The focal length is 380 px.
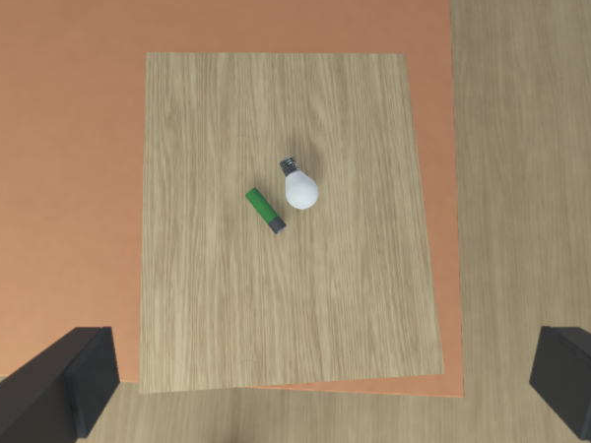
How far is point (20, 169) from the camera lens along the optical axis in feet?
1.191

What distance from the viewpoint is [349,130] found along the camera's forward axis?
414mm

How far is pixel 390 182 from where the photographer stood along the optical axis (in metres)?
0.407

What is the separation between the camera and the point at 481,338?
1.075 metres

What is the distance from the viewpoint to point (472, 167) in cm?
117.9

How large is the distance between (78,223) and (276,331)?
0.220 meters

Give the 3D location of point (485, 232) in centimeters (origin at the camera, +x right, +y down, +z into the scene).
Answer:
(55.7, 3.4, 114.0)

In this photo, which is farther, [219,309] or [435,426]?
[435,426]

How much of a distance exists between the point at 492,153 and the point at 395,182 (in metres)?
0.949

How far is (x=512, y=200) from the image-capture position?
3.847 feet

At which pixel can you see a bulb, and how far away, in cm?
(297, 185), 36.1 cm

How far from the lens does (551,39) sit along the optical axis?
1310 mm

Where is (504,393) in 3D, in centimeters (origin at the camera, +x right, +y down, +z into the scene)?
(56.8, 46.8, 105.2)

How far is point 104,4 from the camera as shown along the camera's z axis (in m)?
0.410

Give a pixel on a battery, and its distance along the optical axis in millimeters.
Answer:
[265, 211], 370 millimeters

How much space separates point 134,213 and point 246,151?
130mm

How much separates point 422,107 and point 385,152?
0.071 metres

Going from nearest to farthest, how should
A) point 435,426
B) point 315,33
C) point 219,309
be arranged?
1. point 219,309
2. point 315,33
3. point 435,426

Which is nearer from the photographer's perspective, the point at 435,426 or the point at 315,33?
the point at 315,33
